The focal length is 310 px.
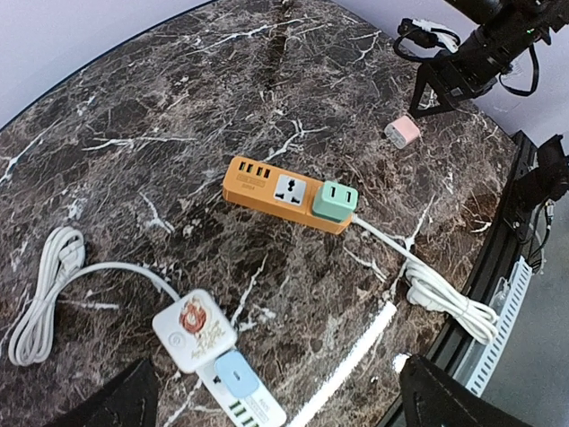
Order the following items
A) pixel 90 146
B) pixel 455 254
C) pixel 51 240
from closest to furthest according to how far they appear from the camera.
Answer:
pixel 51 240 < pixel 90 146 < pixel 455 254

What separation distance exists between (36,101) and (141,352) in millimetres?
462

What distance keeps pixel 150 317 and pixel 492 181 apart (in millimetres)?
592

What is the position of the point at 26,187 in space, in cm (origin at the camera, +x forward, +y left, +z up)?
(32.9, 36.7, 3.7)

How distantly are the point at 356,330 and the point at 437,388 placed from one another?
0.29 meters

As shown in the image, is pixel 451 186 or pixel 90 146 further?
pixel 451 186

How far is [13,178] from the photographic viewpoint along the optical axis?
0.33 m

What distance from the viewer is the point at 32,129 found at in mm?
363

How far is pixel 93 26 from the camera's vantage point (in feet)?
1.32

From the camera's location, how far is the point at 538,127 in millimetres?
540

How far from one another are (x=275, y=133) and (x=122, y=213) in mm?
236

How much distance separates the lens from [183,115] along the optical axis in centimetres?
41.6

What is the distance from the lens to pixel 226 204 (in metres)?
0.38

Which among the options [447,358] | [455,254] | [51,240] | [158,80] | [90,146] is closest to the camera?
[51,240]

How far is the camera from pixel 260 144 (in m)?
0.42

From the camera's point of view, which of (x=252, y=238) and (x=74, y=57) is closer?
(x=252, y=238)

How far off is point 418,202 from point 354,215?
0.401 feet

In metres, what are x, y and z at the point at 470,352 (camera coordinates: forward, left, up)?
(0.349, -0.264, -0.194)

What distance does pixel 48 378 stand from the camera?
9.85 inches

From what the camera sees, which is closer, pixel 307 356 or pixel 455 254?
pixel 307 356

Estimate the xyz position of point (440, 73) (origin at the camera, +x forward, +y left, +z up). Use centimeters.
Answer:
(30.8, -18.6, 16.6)

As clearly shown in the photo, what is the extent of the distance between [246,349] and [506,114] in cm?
75.1

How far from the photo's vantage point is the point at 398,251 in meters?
0.39
